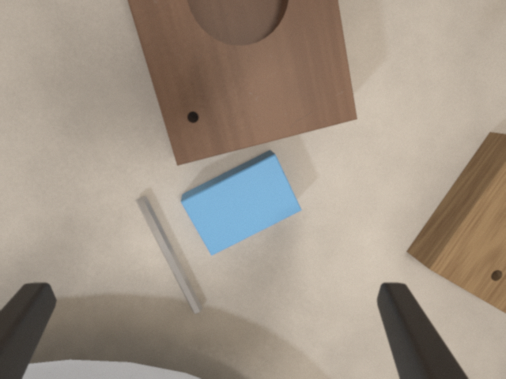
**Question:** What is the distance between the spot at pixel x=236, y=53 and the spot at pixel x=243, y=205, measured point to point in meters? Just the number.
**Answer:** 0.059

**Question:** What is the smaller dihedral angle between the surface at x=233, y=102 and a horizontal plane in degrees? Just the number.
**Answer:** 0

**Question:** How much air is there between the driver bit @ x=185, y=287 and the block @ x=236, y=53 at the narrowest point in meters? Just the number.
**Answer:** 0.023

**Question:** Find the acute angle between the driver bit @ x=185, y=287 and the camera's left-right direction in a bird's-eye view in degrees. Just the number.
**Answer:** 68

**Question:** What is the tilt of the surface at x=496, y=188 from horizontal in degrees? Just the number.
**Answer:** 0

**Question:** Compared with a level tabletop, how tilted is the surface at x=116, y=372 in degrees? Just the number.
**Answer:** 19

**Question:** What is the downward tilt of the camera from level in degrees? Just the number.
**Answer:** 74

